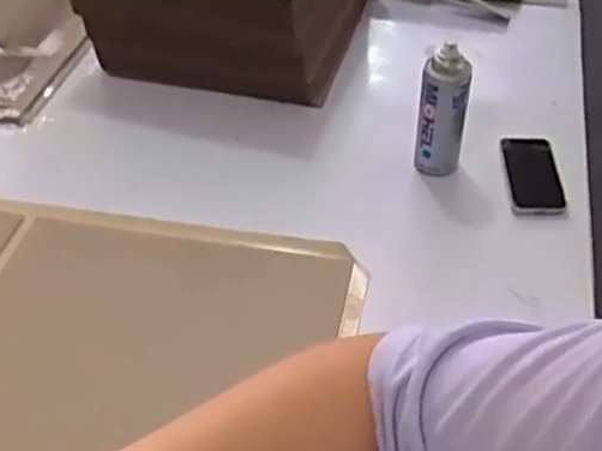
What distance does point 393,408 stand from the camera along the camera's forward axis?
35.9 centimetres

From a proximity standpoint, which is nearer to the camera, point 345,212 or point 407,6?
point 345,212

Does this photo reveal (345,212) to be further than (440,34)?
No

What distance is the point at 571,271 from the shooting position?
1120 millimetres

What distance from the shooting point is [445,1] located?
1.324 meters

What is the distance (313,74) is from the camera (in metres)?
1.113

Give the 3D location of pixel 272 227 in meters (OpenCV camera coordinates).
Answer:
(-0.043, 0.005, 1.183)

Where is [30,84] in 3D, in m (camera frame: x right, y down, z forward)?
(-0.460, -0.237, 1.324)

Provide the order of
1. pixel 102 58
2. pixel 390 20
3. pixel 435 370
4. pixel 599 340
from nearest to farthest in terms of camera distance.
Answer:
pixel 599 340 < pixel 435 370 < pixel 102 58 < pixel 390 20

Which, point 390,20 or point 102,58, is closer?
point 102,58

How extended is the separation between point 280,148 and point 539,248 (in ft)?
1.429

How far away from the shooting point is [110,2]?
112.1 centimetres

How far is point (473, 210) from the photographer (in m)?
1.068

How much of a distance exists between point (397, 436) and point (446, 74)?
63.2 centimetres

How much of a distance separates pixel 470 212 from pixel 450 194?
5.3 centimetres

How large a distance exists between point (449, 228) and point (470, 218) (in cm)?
4.7

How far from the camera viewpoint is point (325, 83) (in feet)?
3.701

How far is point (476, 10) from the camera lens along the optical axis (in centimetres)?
130.3

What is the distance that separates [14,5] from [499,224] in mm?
924

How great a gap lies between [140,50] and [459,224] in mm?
553

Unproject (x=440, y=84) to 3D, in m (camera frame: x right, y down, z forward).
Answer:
(0.175, -0.174, 0.909)

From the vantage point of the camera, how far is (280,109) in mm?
1129

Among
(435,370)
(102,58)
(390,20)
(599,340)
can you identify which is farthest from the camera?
(390,20)
